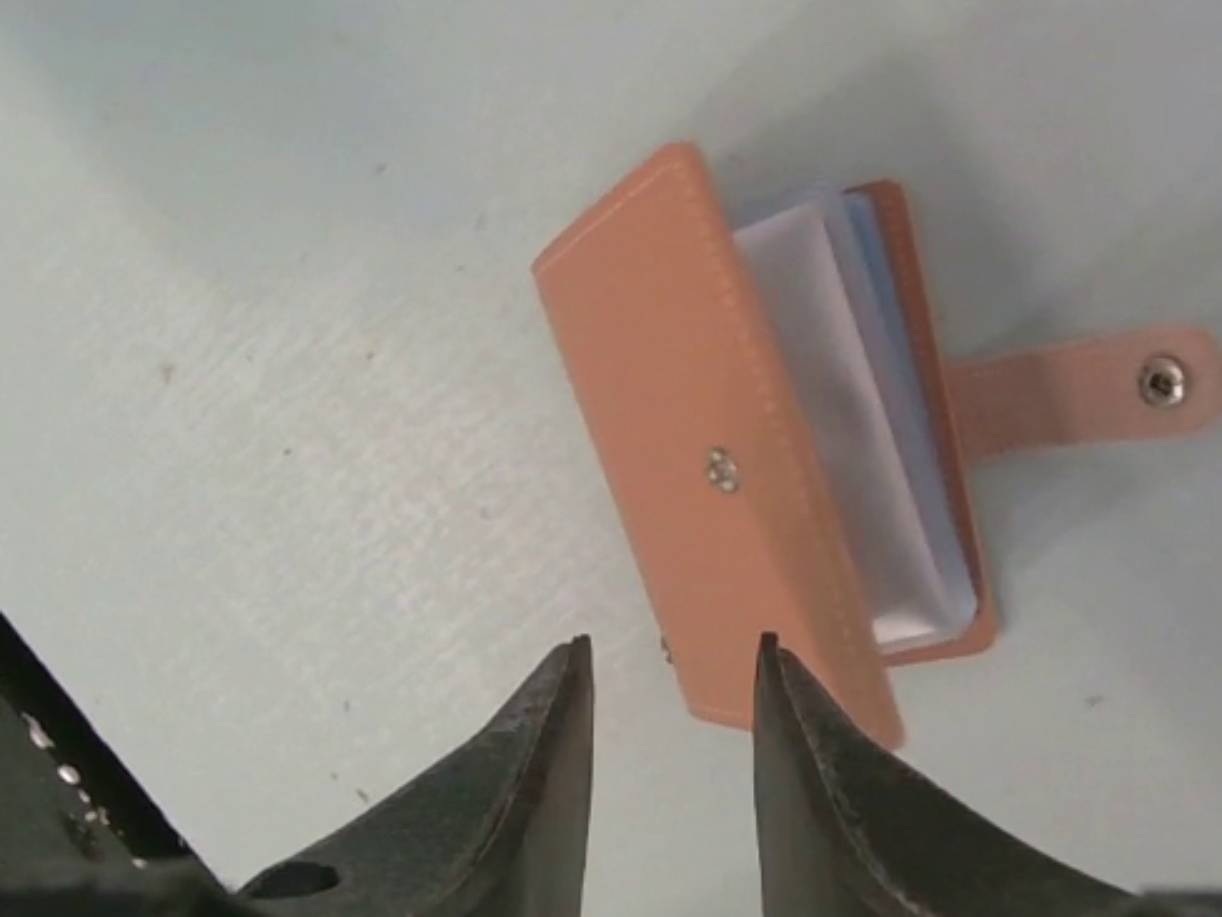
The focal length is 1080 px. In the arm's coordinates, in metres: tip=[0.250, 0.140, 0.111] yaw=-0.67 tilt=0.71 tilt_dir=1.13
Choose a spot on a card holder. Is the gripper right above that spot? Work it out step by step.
Card holder: pixel (699, 429)
Spot straight below the gripper: (726, 577)
Error right in the image ~ -0.005 m
Error up in the image ~ 0.028 m
Image right, in the arm's axes = (cos(yaw), sin(yaw)) = (cos(-0.67), sin(-0.67)) = (0.784, -0.621)
Image up, in the arm's axes = (-sin(yaw), cos(yaw)) = (0.621, 0.784)
Move = error right * image right + error up * image up = -0.005 * (0.784, -0.621) + 0.028 * (0.621, 0.784) = (0.013, 0.025) m
Target = tip + move = (0.250, 0.140) + (0.013, 0.025) = (0.263, 0.165) m
Distance to move = sqrt(0.013**2 + 0.025**2) = 0.028 m
Lined up (within 0.02 m)? 0.028 >= 0.02, so no
